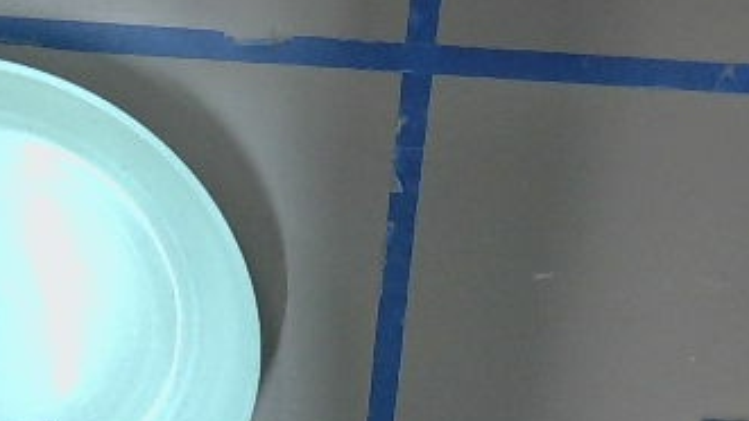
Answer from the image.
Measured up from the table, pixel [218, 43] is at 0 millimetres.
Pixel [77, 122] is 15 millimetres above the table.
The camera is 339 millimetres above the table.
